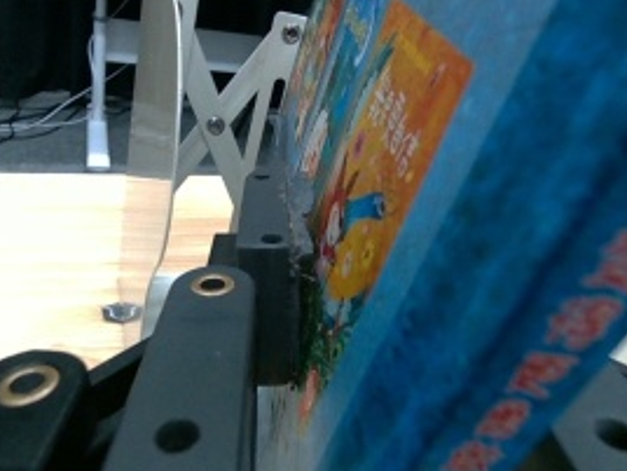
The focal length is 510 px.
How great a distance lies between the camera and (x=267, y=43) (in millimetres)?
254

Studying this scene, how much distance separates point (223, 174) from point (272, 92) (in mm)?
52

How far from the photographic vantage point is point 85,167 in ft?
5.072

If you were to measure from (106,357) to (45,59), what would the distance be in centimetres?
183.2

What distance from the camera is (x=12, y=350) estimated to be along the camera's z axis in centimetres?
23.1

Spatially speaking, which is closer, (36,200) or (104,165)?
(36,200)

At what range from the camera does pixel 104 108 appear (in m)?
1.736

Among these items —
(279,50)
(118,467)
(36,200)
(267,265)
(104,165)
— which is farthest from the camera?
(104,165)

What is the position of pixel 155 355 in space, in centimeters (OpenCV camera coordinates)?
(-2.0, 1.5, 6.2)

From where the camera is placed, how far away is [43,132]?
1655 mm

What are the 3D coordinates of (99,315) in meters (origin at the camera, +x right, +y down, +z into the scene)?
(-0.112, 0.041, 0.261)

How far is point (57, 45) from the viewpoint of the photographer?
174.7cm

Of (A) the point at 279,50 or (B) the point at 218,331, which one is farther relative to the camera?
(A) the point at 279,50

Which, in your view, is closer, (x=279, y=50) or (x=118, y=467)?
(x=118, y=467)

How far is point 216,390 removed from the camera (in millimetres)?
57

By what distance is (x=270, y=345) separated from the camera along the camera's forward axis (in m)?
0.089

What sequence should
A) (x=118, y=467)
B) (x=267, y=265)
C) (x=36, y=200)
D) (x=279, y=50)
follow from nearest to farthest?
(x=118, y=467), (x=267, y=265), (x=279, y=50), (x=36, y=200)

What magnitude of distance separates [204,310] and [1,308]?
0.750ft

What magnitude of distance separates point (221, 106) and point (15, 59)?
179.0 cm

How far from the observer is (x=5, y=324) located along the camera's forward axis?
241mm

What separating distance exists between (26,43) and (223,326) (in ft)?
6.452

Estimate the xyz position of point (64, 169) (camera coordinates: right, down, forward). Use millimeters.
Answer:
(-760, -200, 1509)

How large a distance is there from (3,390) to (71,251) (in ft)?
0.857
